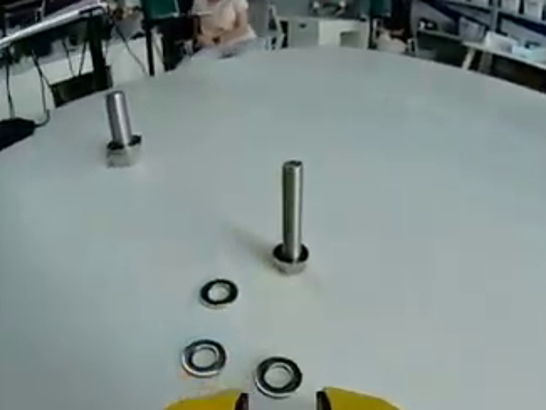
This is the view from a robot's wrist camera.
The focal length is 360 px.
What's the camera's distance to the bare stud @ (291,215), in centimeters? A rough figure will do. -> 17 cm.
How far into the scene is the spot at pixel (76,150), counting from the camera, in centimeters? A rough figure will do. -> That's 36 cm.
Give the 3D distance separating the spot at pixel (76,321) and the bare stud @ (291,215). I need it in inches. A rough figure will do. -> I'd say 5 in.
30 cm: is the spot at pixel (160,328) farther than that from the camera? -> no
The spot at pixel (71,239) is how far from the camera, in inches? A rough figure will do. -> That's 9 in.
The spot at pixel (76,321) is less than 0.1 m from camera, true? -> no
